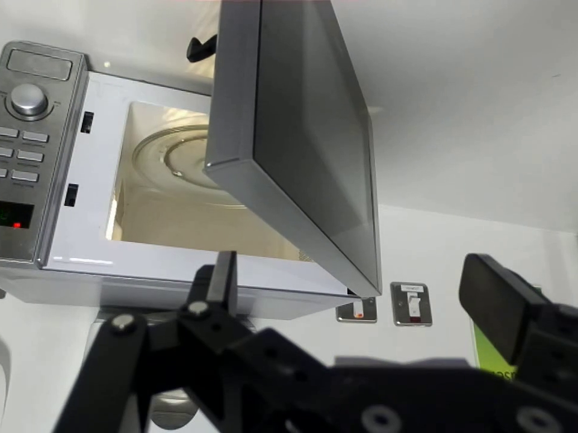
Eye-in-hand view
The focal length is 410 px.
* **estimated depth of the control panel located at (15, 162) (centimeters):** 38.8
* **measured depth of the door located at (313, 145) (centimeters):** 27.8
* **farther of pixel (287, 124) and pixel (40, 387):** pixel (40, 387)
* **closer one (pixel (111, 357), pixel (68, 224)):** pixel (111, 357)
* **pixel (18, 396) depth estimate (centimeters):** 58.2
* **pixel (27, 107) distance from viewpoint (centimeters):** 40.1
* **depth to pixel (285, 316) (centimeters):** 67.0
